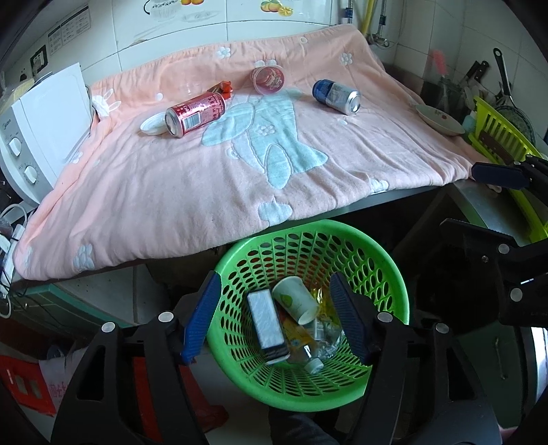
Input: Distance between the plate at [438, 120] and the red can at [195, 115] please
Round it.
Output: 70 cm
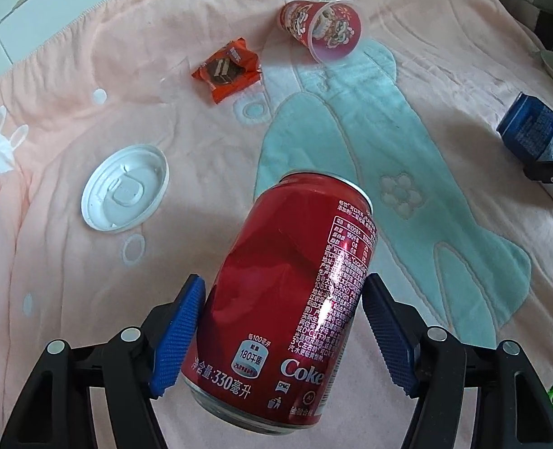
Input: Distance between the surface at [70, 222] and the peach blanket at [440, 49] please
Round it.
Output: 54 cm
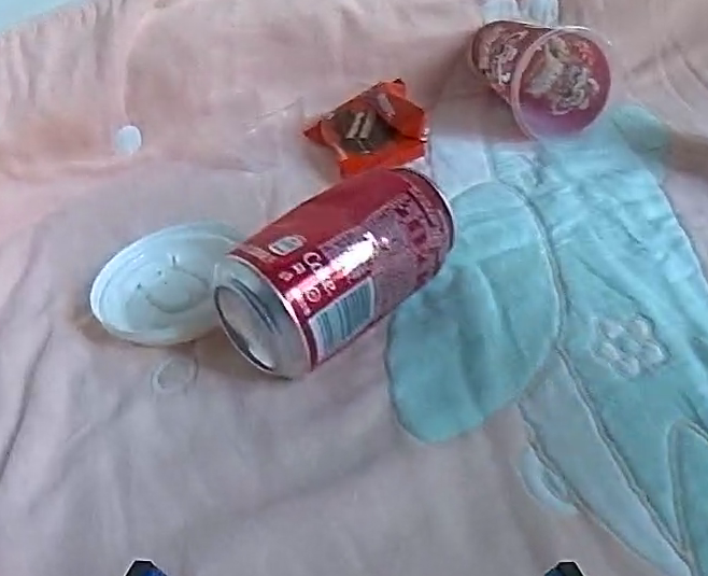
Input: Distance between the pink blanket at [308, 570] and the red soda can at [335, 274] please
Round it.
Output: 12 cm
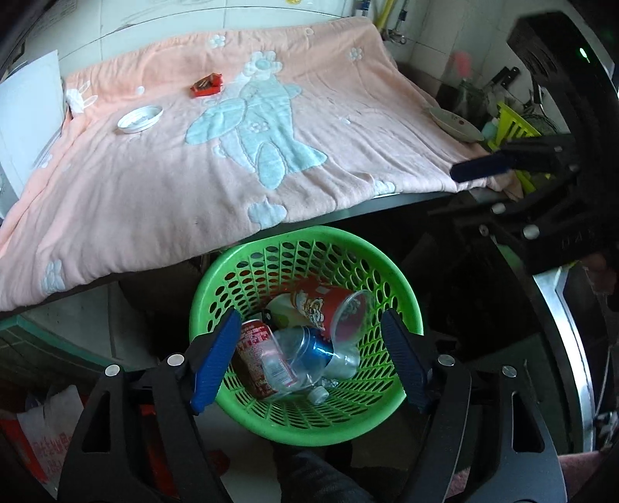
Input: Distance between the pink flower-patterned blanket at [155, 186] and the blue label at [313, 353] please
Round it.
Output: 29 cm
